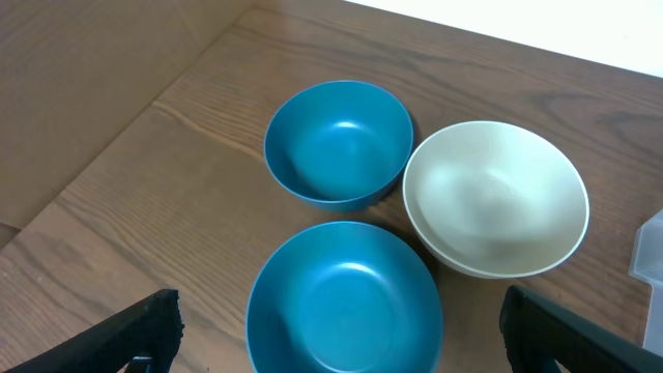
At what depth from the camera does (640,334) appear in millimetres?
305

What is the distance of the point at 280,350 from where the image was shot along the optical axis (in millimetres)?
313

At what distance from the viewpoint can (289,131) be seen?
429 mm

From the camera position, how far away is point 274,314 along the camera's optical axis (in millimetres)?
326

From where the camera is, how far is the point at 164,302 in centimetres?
8.8

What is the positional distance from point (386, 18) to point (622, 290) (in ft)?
1.628

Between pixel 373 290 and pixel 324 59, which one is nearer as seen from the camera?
pixel 373 290

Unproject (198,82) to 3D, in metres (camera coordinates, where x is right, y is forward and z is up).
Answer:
(-0.222, 0.546, 0.171)

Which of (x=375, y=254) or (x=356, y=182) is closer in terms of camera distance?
(x=375, y=254)

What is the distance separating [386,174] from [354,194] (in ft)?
0.152

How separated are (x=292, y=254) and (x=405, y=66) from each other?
1.108 feet

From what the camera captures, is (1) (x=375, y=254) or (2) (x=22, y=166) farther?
(2) (x=22, y=166)

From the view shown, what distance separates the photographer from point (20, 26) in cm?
37.1

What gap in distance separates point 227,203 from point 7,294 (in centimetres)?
28.1

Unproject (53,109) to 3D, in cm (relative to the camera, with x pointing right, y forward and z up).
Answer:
(-36.1, 42.7, 10.0)

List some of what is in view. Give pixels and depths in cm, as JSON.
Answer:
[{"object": "blue bowl", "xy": [342, 300], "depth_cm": 34.6}, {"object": "cream bowl", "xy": [495, 197], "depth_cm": 38.6}]

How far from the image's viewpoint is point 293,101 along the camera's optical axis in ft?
1.376

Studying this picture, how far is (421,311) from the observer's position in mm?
304
